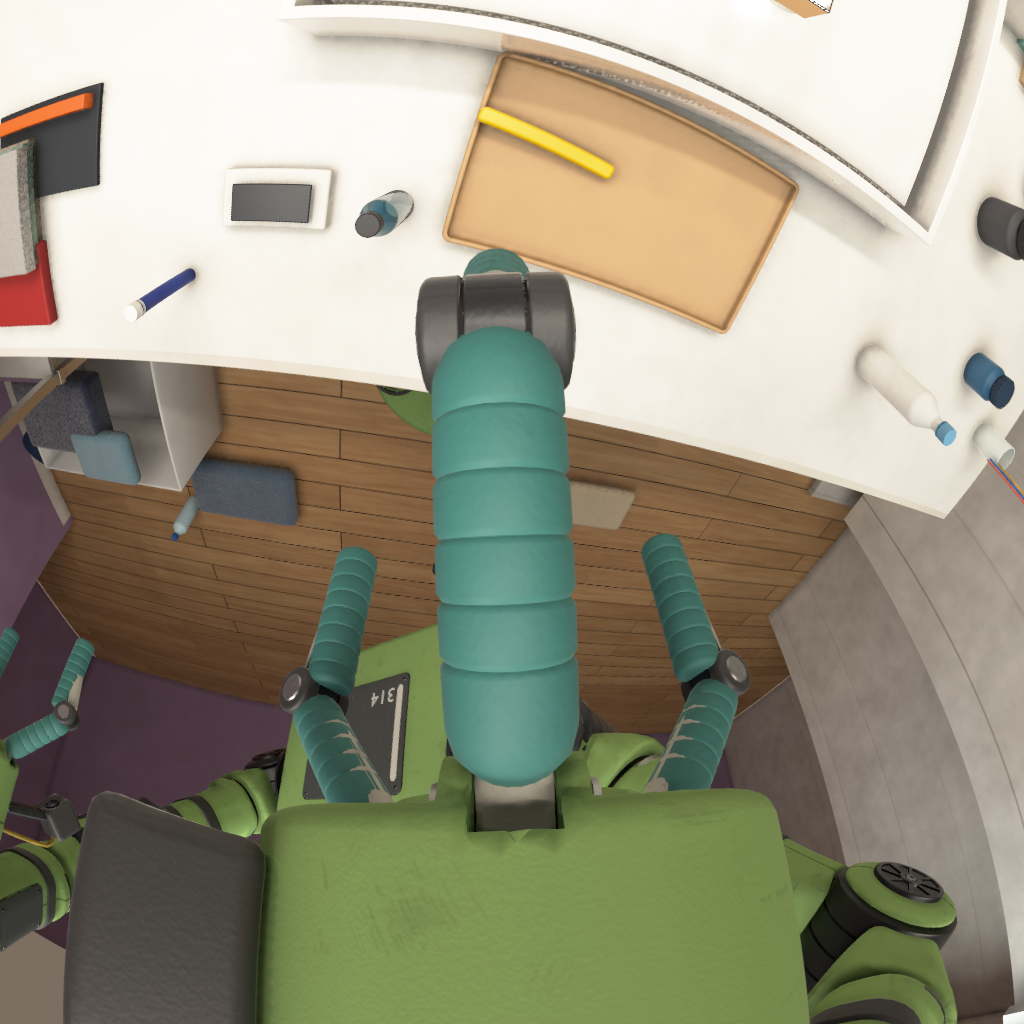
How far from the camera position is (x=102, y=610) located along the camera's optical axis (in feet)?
8.29

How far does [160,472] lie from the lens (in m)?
1.36

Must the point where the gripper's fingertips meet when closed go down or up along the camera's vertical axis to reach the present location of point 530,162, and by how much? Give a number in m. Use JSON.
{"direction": "up", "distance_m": 0.350}

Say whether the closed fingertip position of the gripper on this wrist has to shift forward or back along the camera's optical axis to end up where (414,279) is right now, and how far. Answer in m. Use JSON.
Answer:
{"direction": "forward", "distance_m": 0.354}

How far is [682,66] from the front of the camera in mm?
284

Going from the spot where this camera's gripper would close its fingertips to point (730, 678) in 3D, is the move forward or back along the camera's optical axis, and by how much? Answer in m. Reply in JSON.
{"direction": "back", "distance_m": 0.022}

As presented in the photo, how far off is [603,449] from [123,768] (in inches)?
168.97

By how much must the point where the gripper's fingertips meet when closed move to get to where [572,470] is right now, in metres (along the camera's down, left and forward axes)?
(-0.154, -0.239, 1.713)

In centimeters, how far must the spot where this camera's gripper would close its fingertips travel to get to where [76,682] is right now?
27.9

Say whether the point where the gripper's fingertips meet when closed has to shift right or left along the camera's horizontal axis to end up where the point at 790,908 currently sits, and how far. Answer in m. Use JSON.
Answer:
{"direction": "right", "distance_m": 0.035}

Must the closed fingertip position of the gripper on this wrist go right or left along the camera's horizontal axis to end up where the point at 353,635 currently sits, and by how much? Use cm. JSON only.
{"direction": "left", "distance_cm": 4.3}

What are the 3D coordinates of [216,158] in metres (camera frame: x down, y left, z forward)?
(-0.394, 0.329, 0.351)

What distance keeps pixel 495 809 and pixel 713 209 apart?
1.896ft

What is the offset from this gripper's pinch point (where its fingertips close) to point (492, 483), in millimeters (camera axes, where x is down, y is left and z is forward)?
(6, 0, -92)

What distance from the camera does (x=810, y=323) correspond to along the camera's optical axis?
1.708ft

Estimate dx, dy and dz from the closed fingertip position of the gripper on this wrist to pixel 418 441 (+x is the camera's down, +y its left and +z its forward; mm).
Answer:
(-253, 344, 1590)

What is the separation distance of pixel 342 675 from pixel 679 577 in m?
0.10

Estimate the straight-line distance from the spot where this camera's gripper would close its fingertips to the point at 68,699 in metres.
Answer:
0.28

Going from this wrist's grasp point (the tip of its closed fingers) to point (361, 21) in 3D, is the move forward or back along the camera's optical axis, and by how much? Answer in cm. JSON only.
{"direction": "forward", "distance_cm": 10.1}

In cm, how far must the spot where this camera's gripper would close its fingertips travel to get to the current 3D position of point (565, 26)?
44.8
